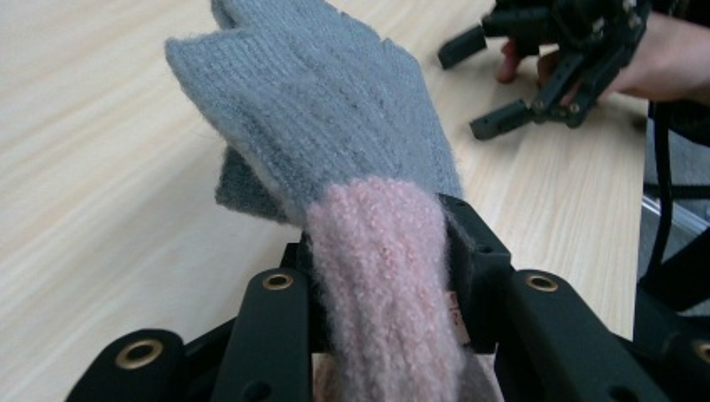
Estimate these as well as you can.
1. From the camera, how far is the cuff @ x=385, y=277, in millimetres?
Roughly 71 millimetres
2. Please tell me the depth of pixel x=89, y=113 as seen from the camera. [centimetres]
Roughly 21.9 centimetres
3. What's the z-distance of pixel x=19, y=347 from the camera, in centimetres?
Roughly 15.5 centimetres
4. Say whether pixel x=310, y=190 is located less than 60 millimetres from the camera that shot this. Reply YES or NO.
NO
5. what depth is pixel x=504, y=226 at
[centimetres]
Roughly 24.9 centimetres
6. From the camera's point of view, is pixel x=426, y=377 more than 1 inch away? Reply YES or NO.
YES
